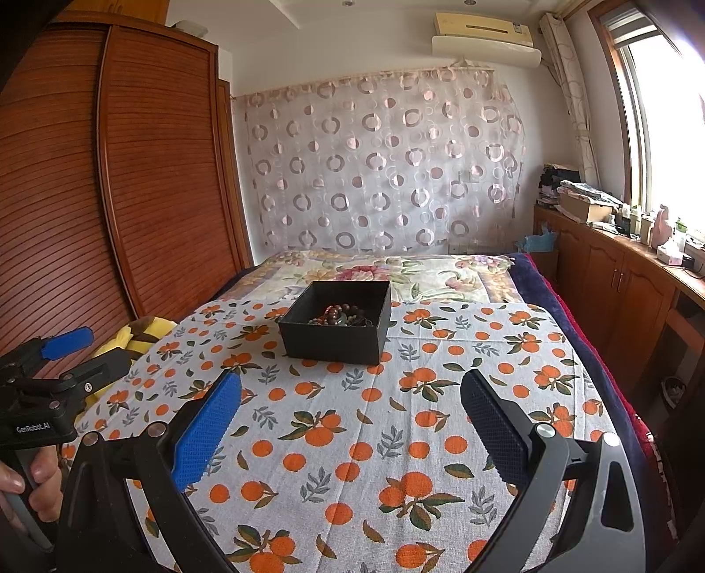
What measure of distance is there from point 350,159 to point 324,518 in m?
2.144

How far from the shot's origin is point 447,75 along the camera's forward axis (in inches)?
56.65

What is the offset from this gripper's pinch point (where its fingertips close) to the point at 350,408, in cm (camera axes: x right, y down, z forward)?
(-0.1, 7.9, 13.8)

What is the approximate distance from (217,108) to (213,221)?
640mm

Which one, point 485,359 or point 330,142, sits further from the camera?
point 330,142

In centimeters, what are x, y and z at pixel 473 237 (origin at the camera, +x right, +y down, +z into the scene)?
(97.1, -47.2, 196.3)

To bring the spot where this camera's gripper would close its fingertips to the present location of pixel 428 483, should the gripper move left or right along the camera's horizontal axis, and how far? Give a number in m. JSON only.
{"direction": "right", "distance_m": 0.063}

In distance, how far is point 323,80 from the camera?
1.635 meters

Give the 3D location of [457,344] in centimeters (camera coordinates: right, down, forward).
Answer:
(14.2, 6.2, 34.0)

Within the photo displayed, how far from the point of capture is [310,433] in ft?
0.788

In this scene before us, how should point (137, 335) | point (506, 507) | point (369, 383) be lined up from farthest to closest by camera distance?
point (137, 335), point (369, 383), point (506, 507)

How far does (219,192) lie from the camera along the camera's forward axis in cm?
121.2

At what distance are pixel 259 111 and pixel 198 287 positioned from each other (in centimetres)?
169.8

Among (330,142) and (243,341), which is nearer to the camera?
(243,341)

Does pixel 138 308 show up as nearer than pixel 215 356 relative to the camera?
No

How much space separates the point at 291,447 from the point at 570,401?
301 millimetres

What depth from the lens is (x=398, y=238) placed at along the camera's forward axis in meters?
2.126

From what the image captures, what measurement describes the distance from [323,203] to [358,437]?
2093 mm

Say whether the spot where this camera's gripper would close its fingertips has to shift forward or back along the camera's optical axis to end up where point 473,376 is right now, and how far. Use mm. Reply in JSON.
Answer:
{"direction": "back", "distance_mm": 34}

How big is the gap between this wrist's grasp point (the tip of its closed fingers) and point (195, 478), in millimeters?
87

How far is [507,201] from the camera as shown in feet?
5.777

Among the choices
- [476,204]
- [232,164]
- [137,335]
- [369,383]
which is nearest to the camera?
[369,383]

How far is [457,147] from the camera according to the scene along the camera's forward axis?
1.697m

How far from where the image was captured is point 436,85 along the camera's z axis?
1.500m

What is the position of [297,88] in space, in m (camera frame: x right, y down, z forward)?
(-0.434, -1.690, 1.694)

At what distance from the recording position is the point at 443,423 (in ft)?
0.762

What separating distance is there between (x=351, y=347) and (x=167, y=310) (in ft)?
3.100
